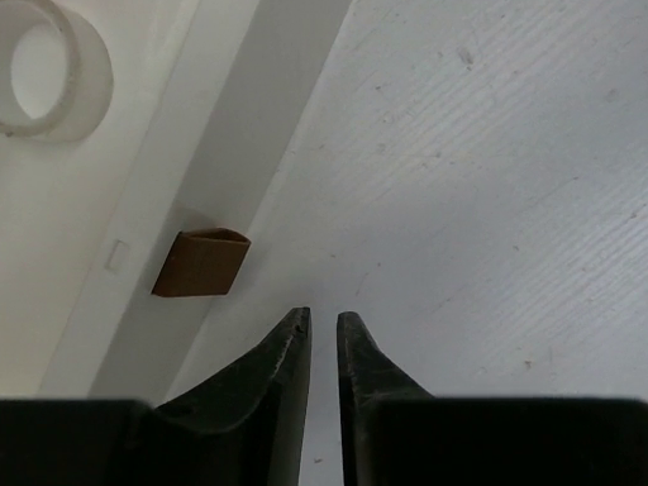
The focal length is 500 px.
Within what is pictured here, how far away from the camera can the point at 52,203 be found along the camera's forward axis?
0.709 feet

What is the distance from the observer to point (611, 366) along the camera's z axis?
183mm

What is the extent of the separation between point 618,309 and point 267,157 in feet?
0.466

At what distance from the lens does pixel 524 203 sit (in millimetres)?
184

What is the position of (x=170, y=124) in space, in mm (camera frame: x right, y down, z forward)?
(-38, -29, 125)

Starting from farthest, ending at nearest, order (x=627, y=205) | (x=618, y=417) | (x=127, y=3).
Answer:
(x=127, y=3) → (x=627, y=205) → (x=618, y=417)

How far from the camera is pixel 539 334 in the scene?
7.35 inches

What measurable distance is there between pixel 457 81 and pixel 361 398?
141 millimetres

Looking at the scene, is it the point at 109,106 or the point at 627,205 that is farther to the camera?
the point at 109,106

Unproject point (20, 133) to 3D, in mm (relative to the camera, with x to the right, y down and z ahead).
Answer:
(-121, -44, 203)

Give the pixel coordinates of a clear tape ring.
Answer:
(34, 63)

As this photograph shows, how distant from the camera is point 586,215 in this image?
0.181 meters

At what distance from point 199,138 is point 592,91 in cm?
14.1

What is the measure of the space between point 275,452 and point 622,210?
0.521 feet

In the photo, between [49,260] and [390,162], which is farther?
[49,260]

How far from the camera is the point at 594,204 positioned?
0.180m

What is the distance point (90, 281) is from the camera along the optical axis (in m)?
0.134

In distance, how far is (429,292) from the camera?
19.3cm
